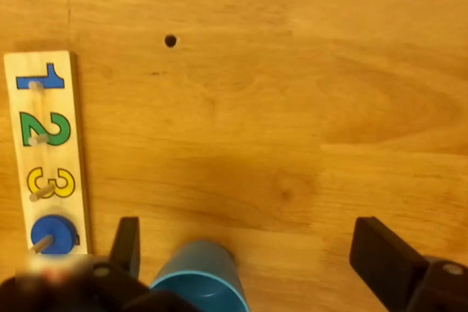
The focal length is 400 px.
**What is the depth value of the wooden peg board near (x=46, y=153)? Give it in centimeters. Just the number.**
32.9

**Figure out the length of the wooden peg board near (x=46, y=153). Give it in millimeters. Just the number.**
167

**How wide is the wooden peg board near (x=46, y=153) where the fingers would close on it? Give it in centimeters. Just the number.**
5.7

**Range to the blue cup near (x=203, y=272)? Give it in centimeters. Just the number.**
26.3

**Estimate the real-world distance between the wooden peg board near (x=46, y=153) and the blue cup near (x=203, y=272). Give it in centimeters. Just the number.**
16.5

